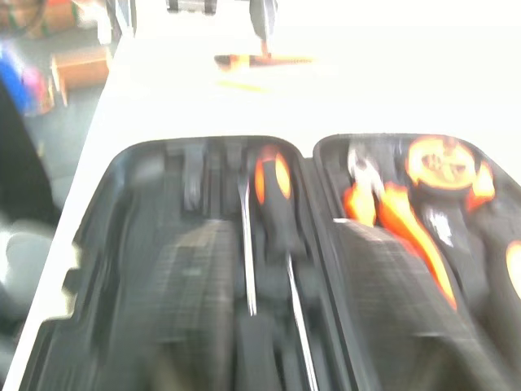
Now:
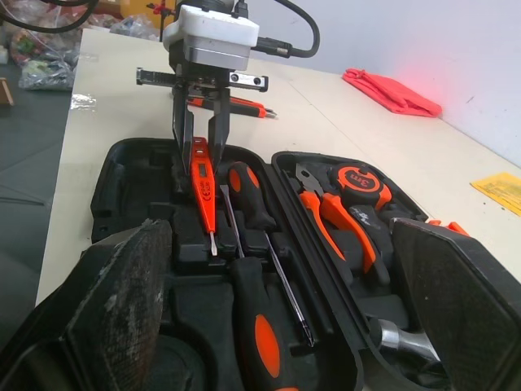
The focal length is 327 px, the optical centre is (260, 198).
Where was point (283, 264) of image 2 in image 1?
[309, 317]
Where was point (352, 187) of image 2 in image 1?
[429, 183]
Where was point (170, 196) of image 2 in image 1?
[179, 215]
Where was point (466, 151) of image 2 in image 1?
out of view
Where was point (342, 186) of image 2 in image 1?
[414, 181]
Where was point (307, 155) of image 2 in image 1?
[366, 136]
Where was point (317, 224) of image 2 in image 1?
hidden
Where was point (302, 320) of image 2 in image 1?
out of view
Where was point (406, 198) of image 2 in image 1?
[520, 192]
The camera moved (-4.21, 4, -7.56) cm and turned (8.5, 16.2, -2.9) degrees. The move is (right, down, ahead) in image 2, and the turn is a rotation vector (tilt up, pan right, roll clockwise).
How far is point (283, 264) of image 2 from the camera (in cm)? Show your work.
Match in image 1: (309, 317)
Lens distortion: small
Without the rotation = (309, 317) rotated by (-8.5, -16.2, 2.9) degrees = (208, 376)
Disparity in y = 376 - 264 = 112 px
Pixels from centre = 376 - 198 = 178 px
Depth = (focal length * move down - pixels from centre * move ahead) / disparity = (327 * 4 - 178 * (-7.56)) / 112 = (1308 - (-1345.68)) / 112 = 2653.68 / 112 = 23.7 cm
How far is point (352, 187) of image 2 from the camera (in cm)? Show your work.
Match in image 1: (429, 183)
Lens distortion: small
Without the rotation = (429, 183) rotated by (-8.5, -16.2, 2.9) degrees = (324, 237)
Disparity in y = 237 - 187 = 50 px
Pixels from centre = 237 - 198 = 39 px
Depth = (focal length * move down - pixels from centre * move ahead) / disparity = (327 * 4 - 39 * (-7.56)) / 50 = (1308 - (-294.84)) / 50 = 1602.84 / 50 = 32.1 cm
